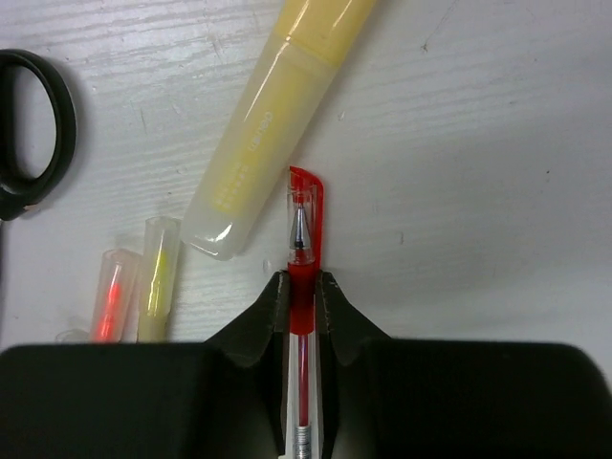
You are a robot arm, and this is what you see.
Looking at this photo, is the spot at (36, 45) farther from the camera than the spot at (311, 393)? True or false?
Answer: False
Report the depth value at the spot at (360, 40). No need to be exact.
Answer: 12 cm
I'm wondering how far the spot at (311, 393) is from the spot at (36, 45). No need to be exact.
Answer: 17 cm
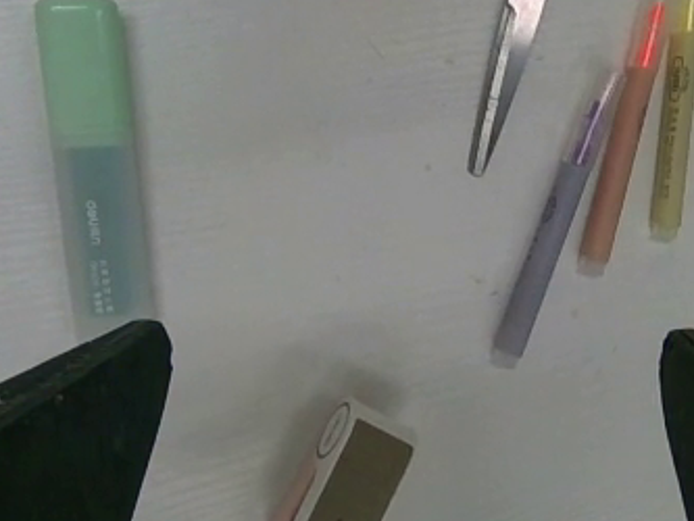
Report the depth value at the spot at (484, 140). No need to be exact.
Answer: 30 cm
I'm wondering how far the spot at (557, 251) is from the spot at (284, 121). No need to be exact.
Answer: 11 cm
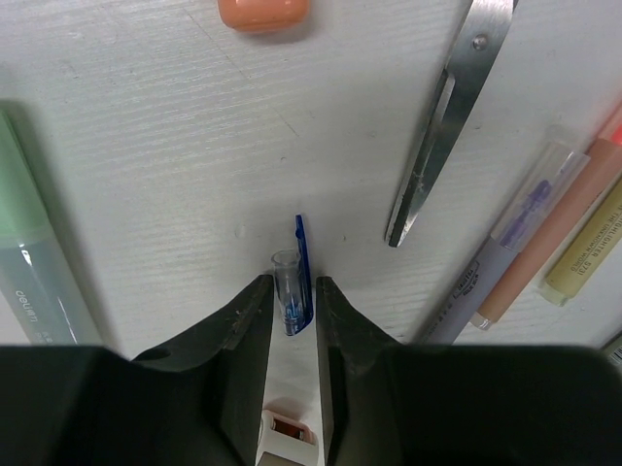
Report the depth value at the spot at (114, 90). No need to be exact.
Answer: 12 cm
I'm wondering how far the spot at (387, 51) is from the spot at (114, 90). No need to be exact.
Answer: 8 cm
